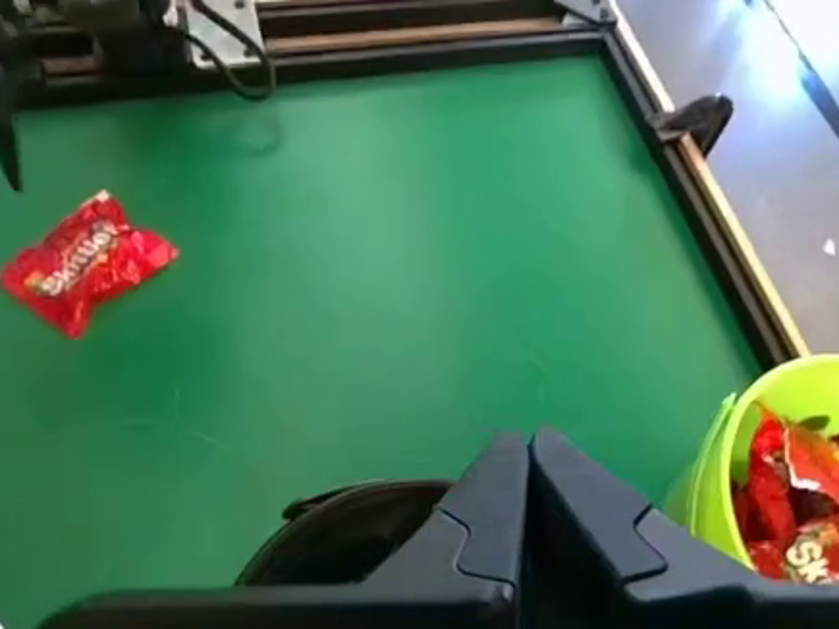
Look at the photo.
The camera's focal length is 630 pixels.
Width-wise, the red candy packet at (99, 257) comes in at 75 millimeters.
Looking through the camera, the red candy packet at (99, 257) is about 385 millimeters away.
